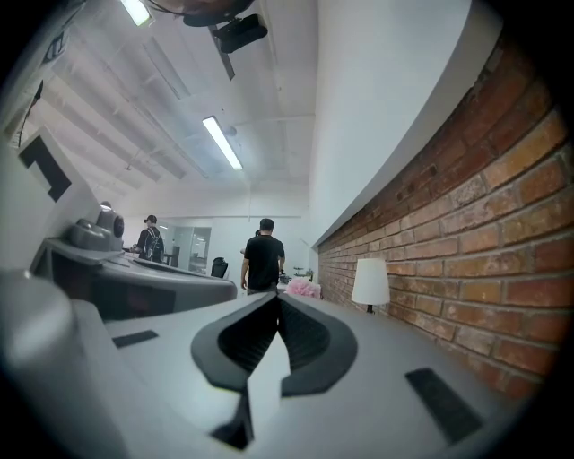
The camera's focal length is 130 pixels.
Which one is closer to the lens, the spot at pixel (219, 212) or the spot at pixel (290, 144), in this image?

spot at pixel (290, 144)

Taking 7 m as the threshold, is the spot at pixel (194, 247) beyond it from the camera?

No.

I'd like the distance from the camera to the spot at pixel (289, 165). Measure in m. Digits only.

2.82

How far away from the viewer does the spot at pixel (212, 206) sit? Measure in m. Digits only.

3.25

